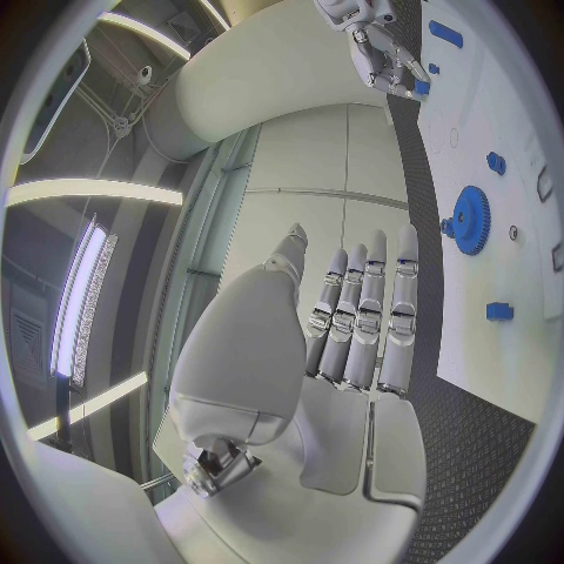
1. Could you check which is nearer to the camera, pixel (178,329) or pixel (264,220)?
Pixel (264,220)
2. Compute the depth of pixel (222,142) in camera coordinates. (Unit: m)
Around 1.77 m
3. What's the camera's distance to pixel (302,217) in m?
Around 1.07 m
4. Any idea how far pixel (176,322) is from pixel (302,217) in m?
Around 1.69 m
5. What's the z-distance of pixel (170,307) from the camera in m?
Around 1.56 m
